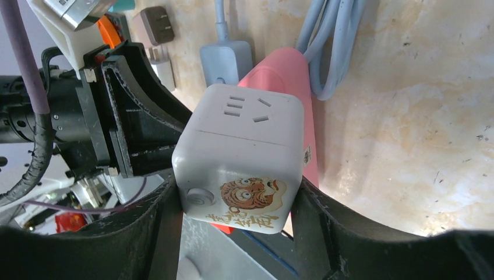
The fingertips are 11 cm off the table.
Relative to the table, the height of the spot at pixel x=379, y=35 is 0 cm.
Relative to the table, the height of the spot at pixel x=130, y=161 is 13 cm.
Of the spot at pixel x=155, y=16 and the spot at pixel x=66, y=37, the spot at pixel x=155, y=16 is lower.
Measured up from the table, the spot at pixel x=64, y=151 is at 14 cm.
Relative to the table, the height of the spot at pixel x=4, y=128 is 19 cm.
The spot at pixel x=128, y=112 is 12 cm above the table.
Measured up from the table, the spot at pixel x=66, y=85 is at 14 cm.
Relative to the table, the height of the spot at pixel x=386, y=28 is 0 cm.
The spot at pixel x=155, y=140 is 11 cm above the table.
